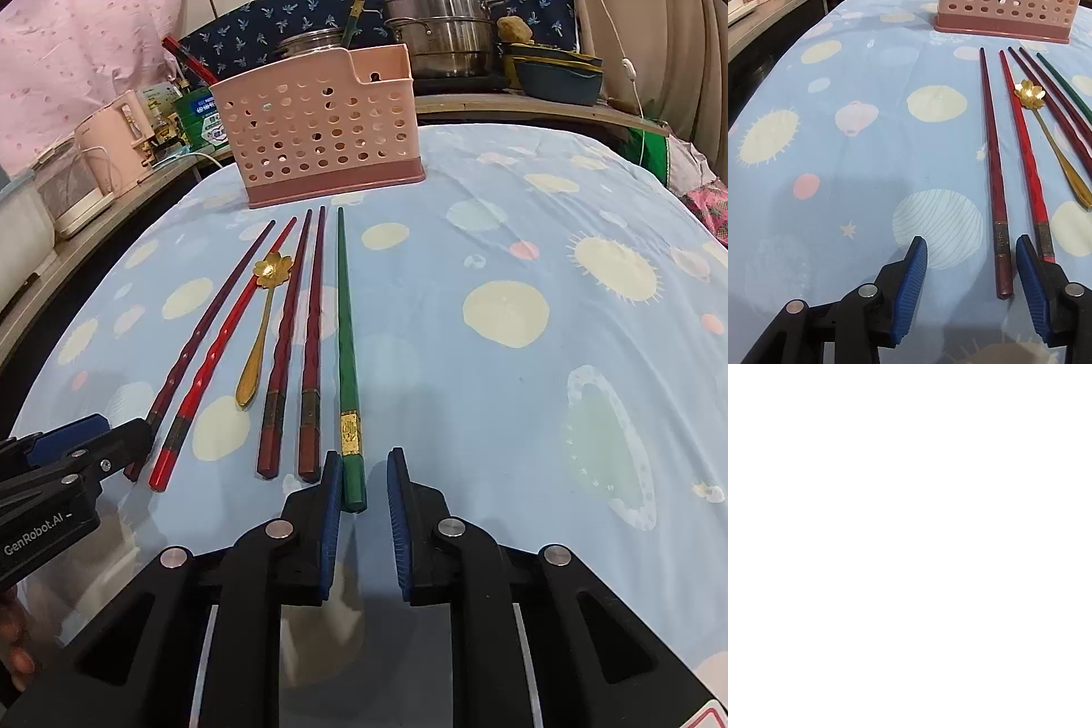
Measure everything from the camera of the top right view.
line length the bright red chopstick at (1028,171) to the spot at pixel (829,188) ... 124 millimeters
point-to-point distance the dark red chopstick at (995,188)–the gold flower spoon at (1055,150) ... 57 millimeters
depth of the gold flower spoon at (1055,150) ... 155 millimeters
the bright red chopstick at (1028,171) camera depth ... 145 millimeters
distance camera to the spot at pixel (904,172) ... 157 millimeters
dist the spot at pixel (1076,122) to the spot at pixel (788,223) ... 220 millimeters
camera-to-dark red chopstick at (995,188) distance ... 142 millimeters
farther item, the spot at pixel (788,223) vs the spot at pixel (1076,122) ... the spot at pixel (1076,122)
